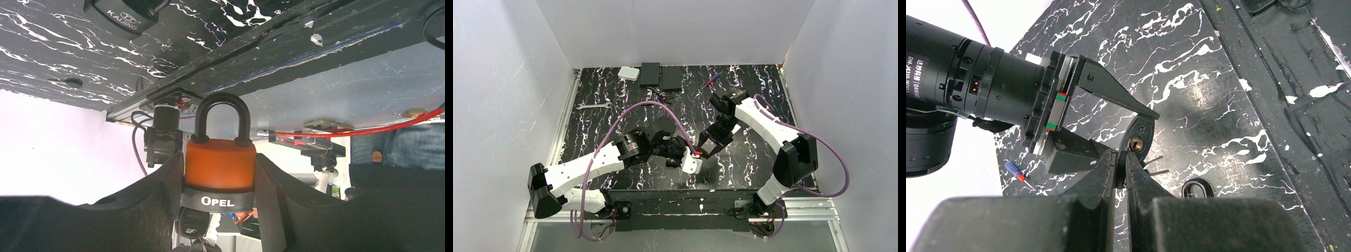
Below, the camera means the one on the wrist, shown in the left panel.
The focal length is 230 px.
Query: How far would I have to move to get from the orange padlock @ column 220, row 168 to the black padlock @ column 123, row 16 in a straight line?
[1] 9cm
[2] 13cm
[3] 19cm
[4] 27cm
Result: [3]
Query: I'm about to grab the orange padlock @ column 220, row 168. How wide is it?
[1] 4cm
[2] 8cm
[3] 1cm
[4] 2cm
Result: [1]
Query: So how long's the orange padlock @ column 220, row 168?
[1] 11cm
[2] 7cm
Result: [2]
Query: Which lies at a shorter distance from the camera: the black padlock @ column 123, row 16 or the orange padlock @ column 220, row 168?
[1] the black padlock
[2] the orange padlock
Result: [2]
